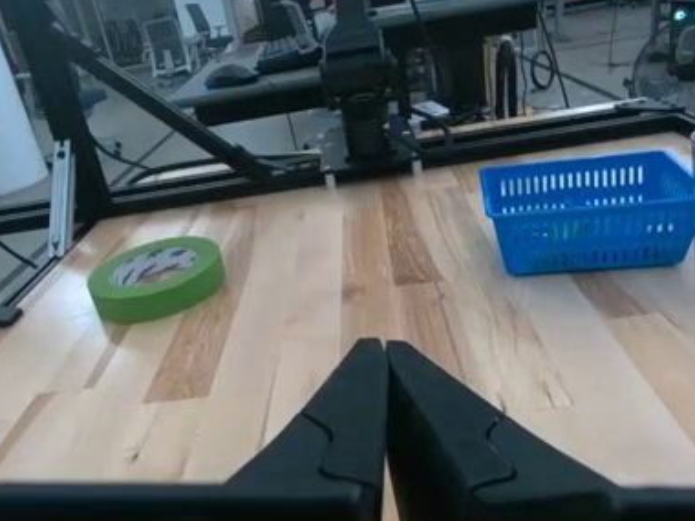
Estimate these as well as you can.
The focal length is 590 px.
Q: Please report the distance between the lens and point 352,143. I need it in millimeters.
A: 738 mm or so.
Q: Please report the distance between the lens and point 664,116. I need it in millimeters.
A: 721 mm or so.
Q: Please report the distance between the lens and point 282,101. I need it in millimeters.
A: 1136 mm or so.
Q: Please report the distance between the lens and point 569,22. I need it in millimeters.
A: 4421 mm or so.
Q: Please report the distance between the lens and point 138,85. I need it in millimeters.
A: 712 mm or so.
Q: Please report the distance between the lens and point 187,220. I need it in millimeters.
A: 710 mm or so.
